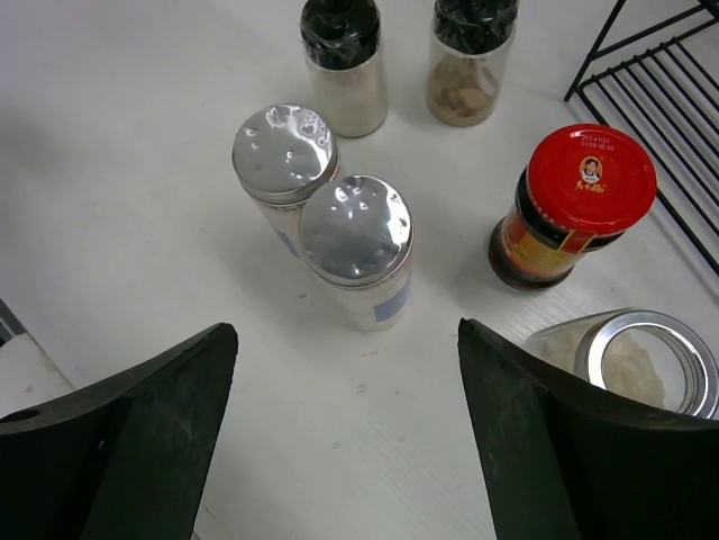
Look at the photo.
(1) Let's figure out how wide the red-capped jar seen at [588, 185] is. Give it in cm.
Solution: Roughly 6.0 centimeters
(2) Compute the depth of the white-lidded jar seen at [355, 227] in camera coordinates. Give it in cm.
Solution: Roughly 21.9 centimeters
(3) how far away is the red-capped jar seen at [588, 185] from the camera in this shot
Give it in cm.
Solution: Roughly 23.2 centimeters
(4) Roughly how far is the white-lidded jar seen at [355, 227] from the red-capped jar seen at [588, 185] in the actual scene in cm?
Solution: Roughly 12.5 centimeters
